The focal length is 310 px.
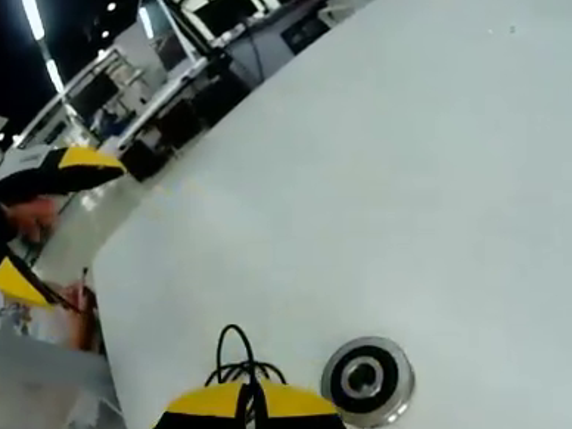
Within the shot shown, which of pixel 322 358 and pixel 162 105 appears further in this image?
pixel 162 105

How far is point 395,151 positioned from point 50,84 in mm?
5395

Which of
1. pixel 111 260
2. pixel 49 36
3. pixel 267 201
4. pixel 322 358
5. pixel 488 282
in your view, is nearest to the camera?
pixel 488 282

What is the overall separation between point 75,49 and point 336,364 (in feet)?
17.059

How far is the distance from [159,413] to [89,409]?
0.101 meters

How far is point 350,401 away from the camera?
0.112 m

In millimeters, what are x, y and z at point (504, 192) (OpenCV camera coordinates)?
(138, -15, 160)

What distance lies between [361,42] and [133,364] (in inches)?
23.55

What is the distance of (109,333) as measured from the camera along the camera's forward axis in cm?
28.1

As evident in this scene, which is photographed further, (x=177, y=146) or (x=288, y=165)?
(x=177, y=146)

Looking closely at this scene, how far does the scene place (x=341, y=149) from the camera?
289mm

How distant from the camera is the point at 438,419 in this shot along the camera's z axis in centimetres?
10.2

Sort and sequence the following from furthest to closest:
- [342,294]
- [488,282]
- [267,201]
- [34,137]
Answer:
[34,137], [267,201], [342,294], [488,282]

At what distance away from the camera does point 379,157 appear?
25.0 cm

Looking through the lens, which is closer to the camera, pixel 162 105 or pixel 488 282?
pixel 488 282

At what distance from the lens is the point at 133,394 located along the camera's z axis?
201mm

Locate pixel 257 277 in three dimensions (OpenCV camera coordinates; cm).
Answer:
(-2.1, 4.7, 22.8)

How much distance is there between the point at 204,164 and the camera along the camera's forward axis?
467 mm

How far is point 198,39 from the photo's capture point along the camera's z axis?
0.669 metres

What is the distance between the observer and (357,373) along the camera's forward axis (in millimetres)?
120

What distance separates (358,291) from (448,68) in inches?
10.95

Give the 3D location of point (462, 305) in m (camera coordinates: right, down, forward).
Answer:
(0.090, 0.044, 0.134)

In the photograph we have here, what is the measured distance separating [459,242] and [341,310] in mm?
79
